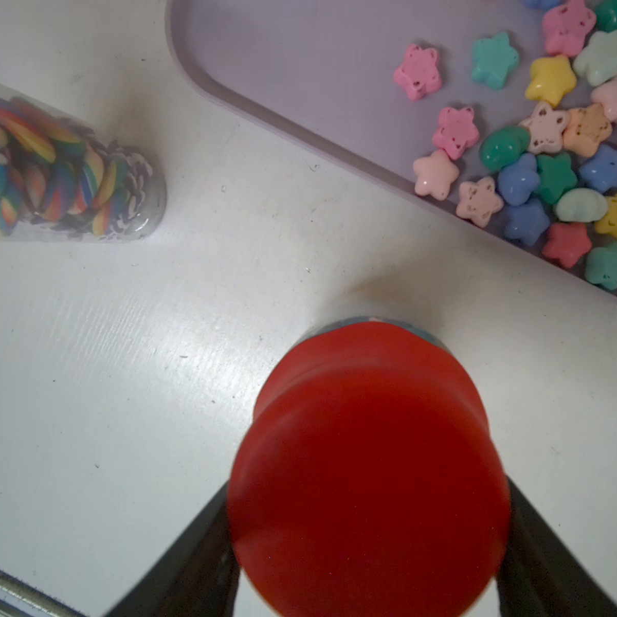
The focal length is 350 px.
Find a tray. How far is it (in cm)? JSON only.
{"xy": [298, 62], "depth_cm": 18.6}
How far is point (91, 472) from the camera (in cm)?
22.4
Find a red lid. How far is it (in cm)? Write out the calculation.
Location: (370, 491)
Opposite edges: (233, 469), (502, 469)
Span in pixels = 502 - 233 = 269 px
Physical span: about 5.7 cm
Distance from the camera = focal length * physical span / span in pixels = 350 * 5.7 / 269 = 7.4 cm
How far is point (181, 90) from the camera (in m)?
0.192
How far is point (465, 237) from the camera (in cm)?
19.7
